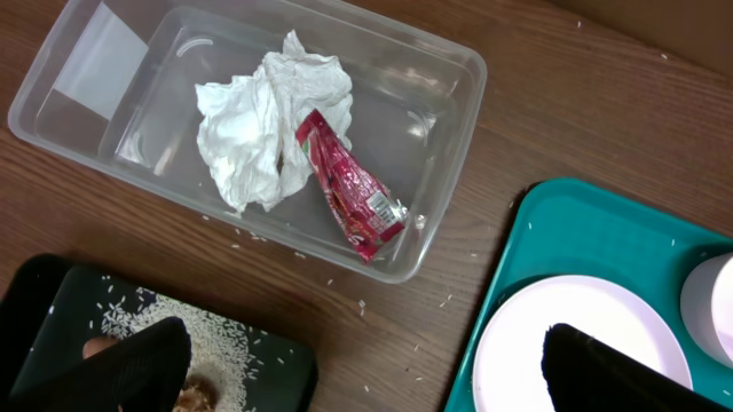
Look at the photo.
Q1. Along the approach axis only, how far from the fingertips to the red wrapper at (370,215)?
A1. Around 23.4 cm to go.

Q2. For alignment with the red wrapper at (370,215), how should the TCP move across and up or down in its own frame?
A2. Shift 0.2 cm right and 8.6 cm down.

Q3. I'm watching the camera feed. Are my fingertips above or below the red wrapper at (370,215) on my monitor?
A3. The fingertips appear below the red wrapper at (370,215) in the image.

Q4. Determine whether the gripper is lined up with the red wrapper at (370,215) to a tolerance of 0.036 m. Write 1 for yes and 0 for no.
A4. 0

